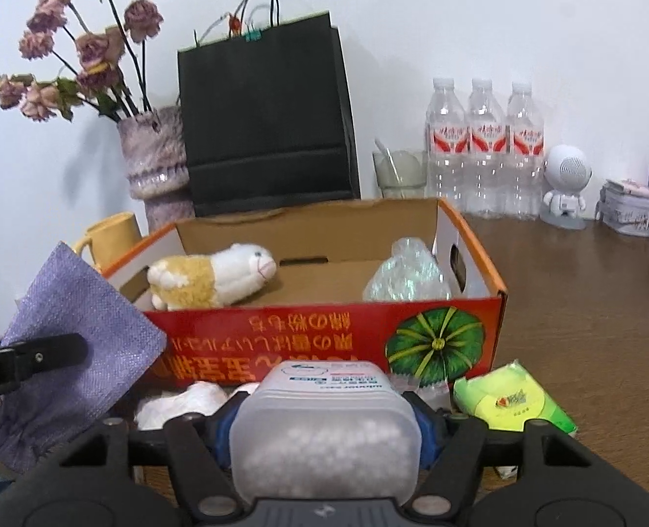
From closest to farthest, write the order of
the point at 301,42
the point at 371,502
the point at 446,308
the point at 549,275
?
1. the point at 371,502
2. the point at 446,308
3. the point at 549,275
4. the point at 301,42

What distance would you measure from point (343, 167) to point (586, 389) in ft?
1.312

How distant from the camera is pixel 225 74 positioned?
482mm

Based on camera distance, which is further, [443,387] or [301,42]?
[301,42]

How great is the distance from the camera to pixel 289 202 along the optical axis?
533mm

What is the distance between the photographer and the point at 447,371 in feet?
0.681

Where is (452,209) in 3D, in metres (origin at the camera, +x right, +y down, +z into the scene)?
(0.123, -0.054, 0.338)

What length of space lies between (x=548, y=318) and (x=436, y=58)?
0.446 m

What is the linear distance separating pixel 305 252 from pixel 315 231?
0.096 feet

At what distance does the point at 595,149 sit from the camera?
492mm

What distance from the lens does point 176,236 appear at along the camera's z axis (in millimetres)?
439

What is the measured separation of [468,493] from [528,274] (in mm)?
361

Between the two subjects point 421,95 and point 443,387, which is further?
point 421,95

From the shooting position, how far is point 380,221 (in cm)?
40.7

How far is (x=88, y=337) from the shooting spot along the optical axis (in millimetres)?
186

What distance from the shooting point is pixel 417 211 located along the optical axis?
39.7 cm

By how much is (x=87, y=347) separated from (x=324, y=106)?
411mm

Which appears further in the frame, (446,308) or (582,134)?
(582,134)

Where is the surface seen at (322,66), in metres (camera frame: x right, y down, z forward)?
(-0.003, -0.270, 0.445)

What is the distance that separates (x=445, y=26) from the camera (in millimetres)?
478

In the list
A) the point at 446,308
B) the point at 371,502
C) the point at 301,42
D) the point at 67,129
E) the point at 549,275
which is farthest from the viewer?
the point at 67,129

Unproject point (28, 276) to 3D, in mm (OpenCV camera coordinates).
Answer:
(-971, 3, 907)

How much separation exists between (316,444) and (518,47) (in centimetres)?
64.4
